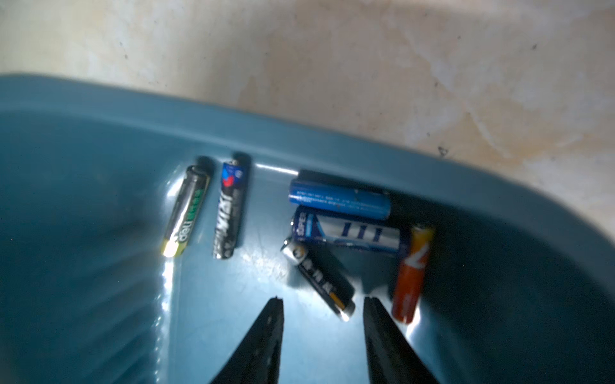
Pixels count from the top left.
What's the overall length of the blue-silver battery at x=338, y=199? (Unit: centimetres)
4
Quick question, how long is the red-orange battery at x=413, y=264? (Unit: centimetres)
4
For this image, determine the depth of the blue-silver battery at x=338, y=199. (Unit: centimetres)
9
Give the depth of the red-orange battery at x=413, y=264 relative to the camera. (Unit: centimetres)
9
